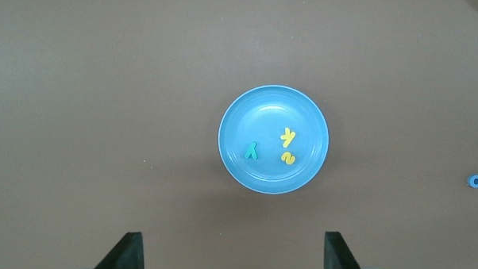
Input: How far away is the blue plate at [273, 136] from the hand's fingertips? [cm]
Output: 40.8 cm in a straight line.
